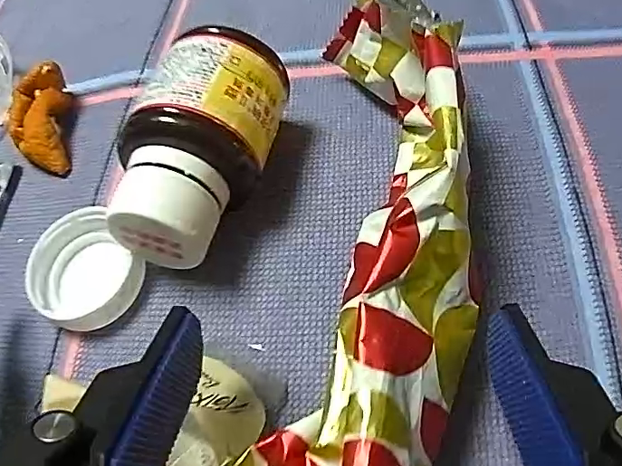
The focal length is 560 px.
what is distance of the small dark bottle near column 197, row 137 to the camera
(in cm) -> The depth is 14.5 centimeters.
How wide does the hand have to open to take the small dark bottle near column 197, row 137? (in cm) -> About 4.2 centimeters.
